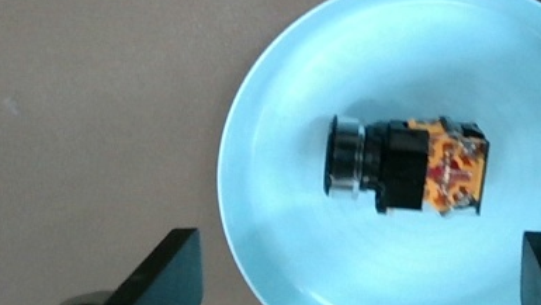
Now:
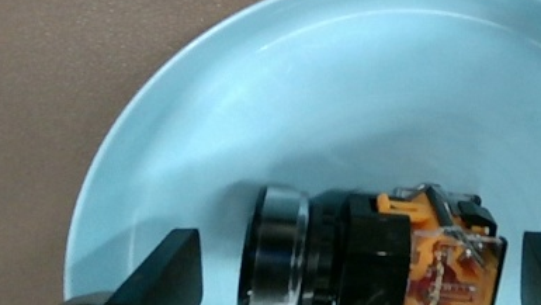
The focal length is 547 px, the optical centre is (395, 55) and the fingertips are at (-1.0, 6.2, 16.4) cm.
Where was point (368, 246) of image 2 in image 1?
[402, 146]
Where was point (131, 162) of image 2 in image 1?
[254, 105]
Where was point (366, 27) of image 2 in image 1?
[398, 14]
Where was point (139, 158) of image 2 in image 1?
[259, 102]
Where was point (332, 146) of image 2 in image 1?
[378, 91]
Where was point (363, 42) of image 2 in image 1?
[396, 23]
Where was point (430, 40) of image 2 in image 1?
[440, 20]
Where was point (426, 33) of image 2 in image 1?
[437, 16]
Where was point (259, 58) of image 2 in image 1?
[330, 36]
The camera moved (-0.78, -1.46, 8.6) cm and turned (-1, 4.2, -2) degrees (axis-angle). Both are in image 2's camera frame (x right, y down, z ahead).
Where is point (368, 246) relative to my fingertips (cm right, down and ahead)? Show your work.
Match in image 1: (402, 146)
Lens distortion: small
Without the rotation = (402, 146) rotated by (1, -4.2, 2) degrees = (359, 136)
Shift in y = 136 − 246 = -110 px
Pixels from centre = 136 − 55 = 81 px
Depth = (focal length × move down − pixels from centre × move ahead) / shift = (547 × (-1.46) − 81 × 8.6) / (-110) = (-798.62 − 696.6) / (-110) = -1495.22 / (-110) = 13.6 cm
Right of the camera = (x − centre x) × depth / focal length = (368 − 395) × 13.6 / 547 = -0.7 cm
Down from the camera = (y − centre y) × depth / focal length = (246 − 55) × 13.6 / 547 = 4.7 cm
From the fingertips = (right, down, depth) − fingertips = (-0.7, 4.7, 13.6) − (-1.0, 6.2, 16.4) = (0.3, -1.5, -2.8) cm
Between the fingers? maybe
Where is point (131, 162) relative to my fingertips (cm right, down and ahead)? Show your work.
Match in image 1: (254, 105)
Lens distortion: small
Without the rotation = (254, 105) rotated by (1, -4.2, 2) degrees = (209, 91)
Shift in x = 209 − 131 = 78 px
Pixels from centre = 209 − 395 = -186 px
Depth = (focal length × move right − pixels from centre × move ahead) / shift = (547 × (-0.78) − (-186) × 8.6) / 78 = (-426.66 − (-1599.6)) / 78 = 1172.94 / 78 = 15.0 cm
Right of the camera = (x − centre x) × depth / focal length = (131 − 395) × 15.0 / 547 = -7.2 cm
Down from the camera = (y − centre y) × depth / focal length = (162 − 55) × 15.0 / 547 = 2.9 cm
From the fingertips = (right, down, depth) − fingertips = (-7.2, 2.9, 15.0) − (-1.0, 6.2, 16.4) = (-6.2, -3.3, -1.4) cm
Between the fingers? no
